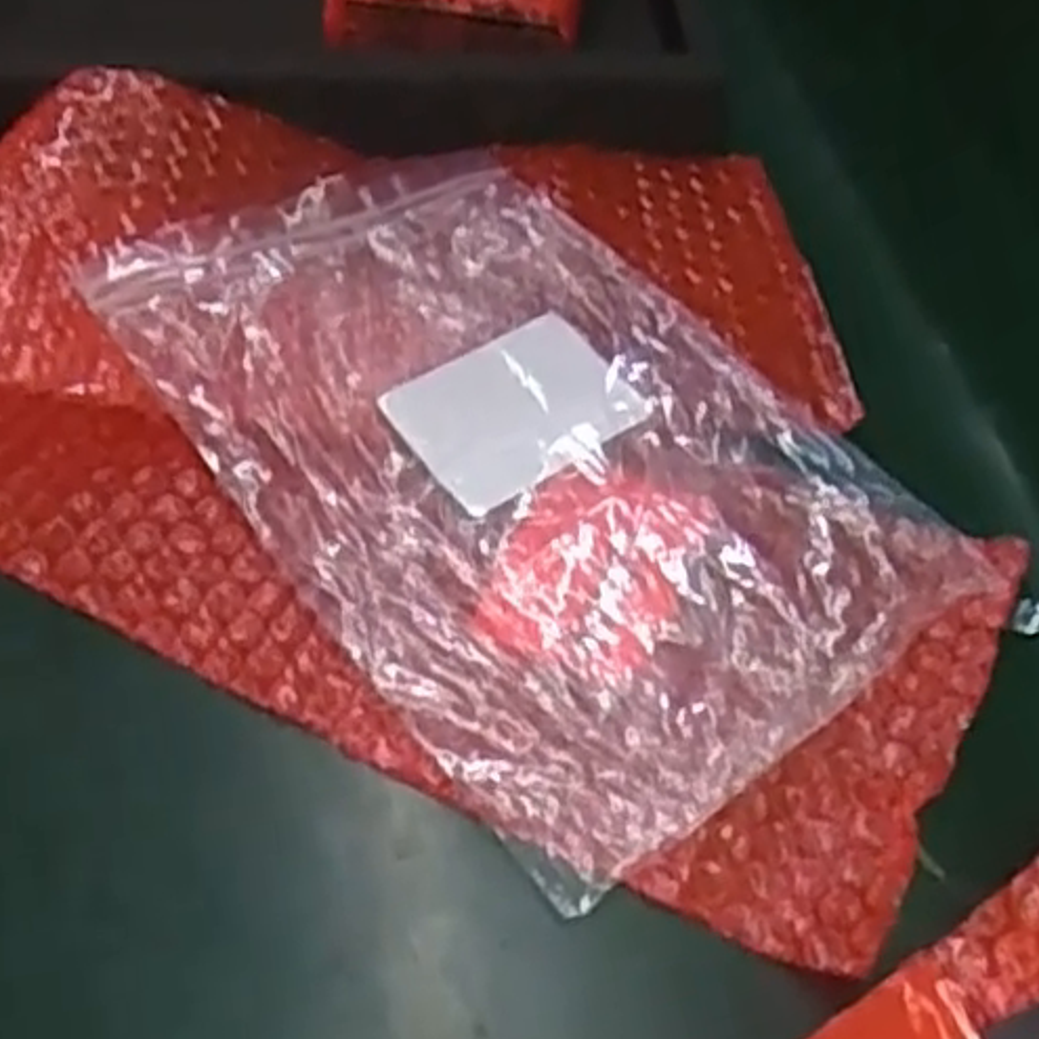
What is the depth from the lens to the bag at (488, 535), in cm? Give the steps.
Opposite edges: (165, 229), (670, 852)
True span across the line of sight ≈ 23.2 cm
Apparent span = √((670 - 165)² + (852 - 229)²) = 802 px
Focal length ≈ 1330 px
Distance from the camera = focal length · true span / apparent span = 1330 · 23.2 / 802 = 38.5 cm
